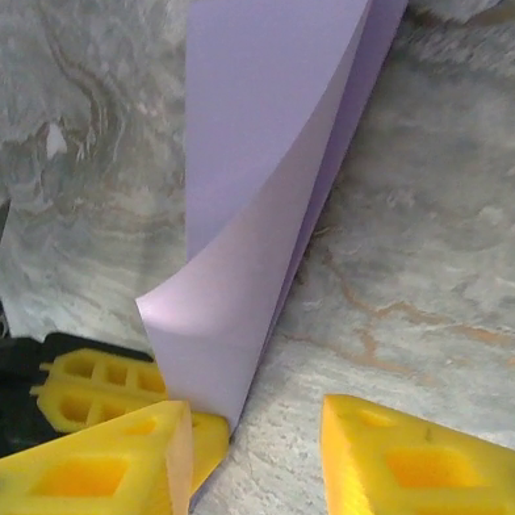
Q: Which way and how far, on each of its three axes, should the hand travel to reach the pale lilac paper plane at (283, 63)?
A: Right by 0.3 inches, up by 2.0 inches, forward by 3.4 inches.
